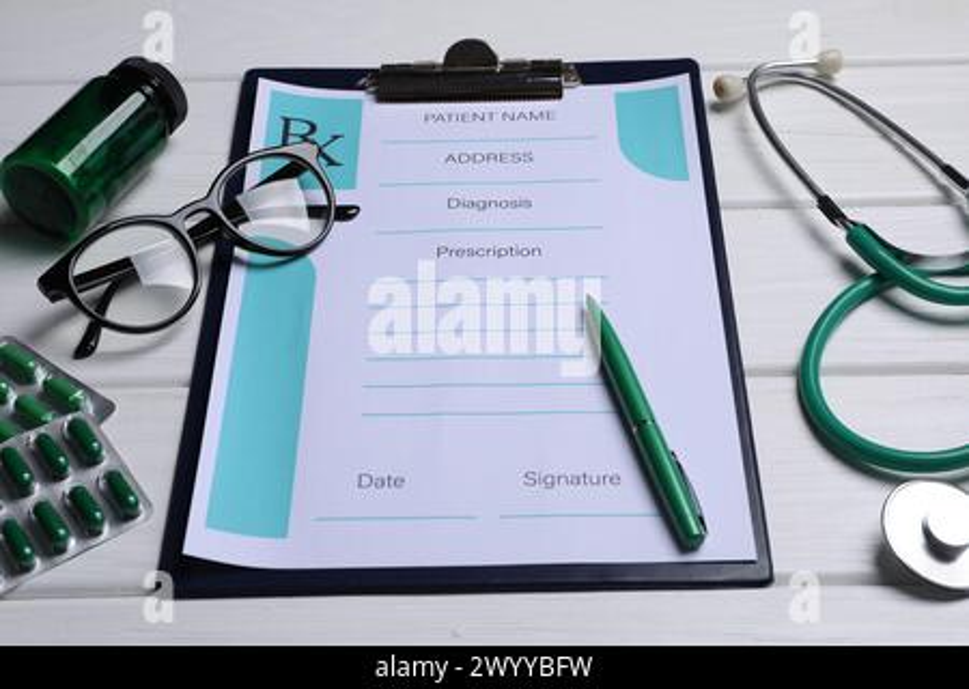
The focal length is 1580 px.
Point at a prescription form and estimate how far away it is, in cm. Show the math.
Location: (472, 343)
Edges: (188, 537), (700, 184)
Span in pixels = sqrt((700 - 188)**2 + (537 - 184)**2) = 622 px
Physical span ~ 27.0 cm
Distance from the camera = focal length * physical span / span in pixels = 1580 * 27.0 / 622 = 68.6 cm
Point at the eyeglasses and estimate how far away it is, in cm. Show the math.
Location: (166, 246)
Edges: (50, 298), (326, 177)
Span in pixels = sqrt((326 - 50)**2 + (298 - 177)**2) = 301 px
Physical span ~ 13.7 cm
Distance from the camera = focal length * physical span / span in pixels = 1580 * 13.7 / 301 = 71.9 cm
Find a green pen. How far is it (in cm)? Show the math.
Location: (649, 436)
Edges: (586, 296), (696, 547)
Span in pixels = sqrt((696 - 586)**2 + (547 - 296)**2) = 274 px
Physical span ~ 11.2 cm
Distance from the camera = focal length * physical span / span in pixels = 1580 * 11.2 / 274 = 64.6 cm
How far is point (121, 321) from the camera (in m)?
0.701
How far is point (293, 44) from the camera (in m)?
0.821
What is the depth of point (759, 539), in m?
0.636
